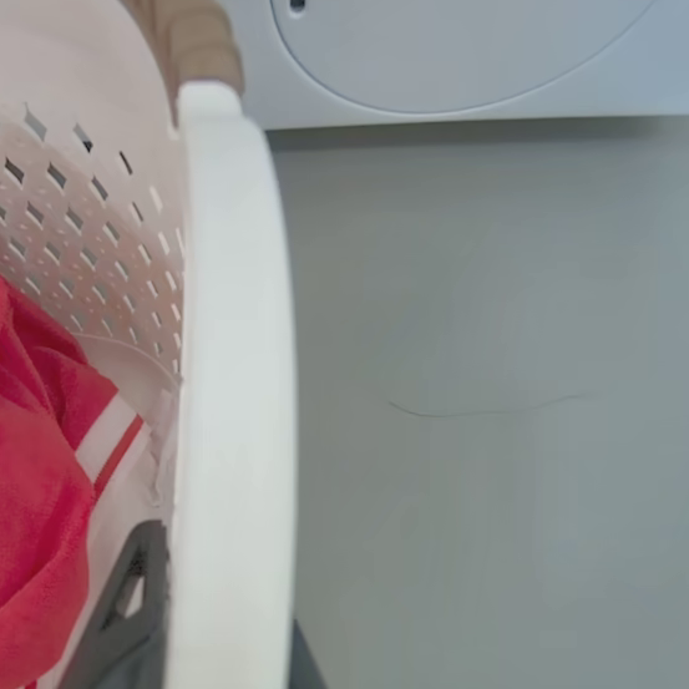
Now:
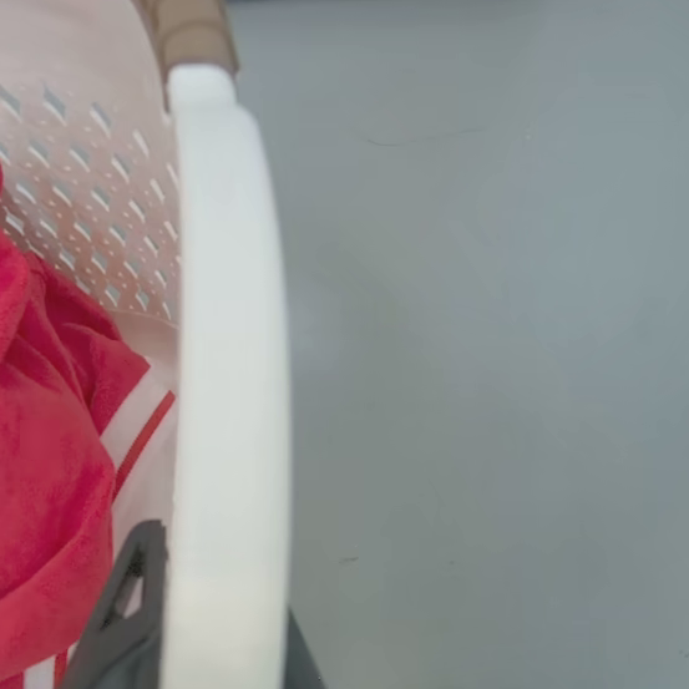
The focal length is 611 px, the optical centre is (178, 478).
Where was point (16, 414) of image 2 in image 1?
moved
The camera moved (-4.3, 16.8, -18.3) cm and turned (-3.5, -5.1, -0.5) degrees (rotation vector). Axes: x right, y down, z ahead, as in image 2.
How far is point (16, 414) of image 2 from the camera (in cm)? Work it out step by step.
Same point in image 1: it moved, so can't triangulate
Estimated depth ≈ 15.9 cm
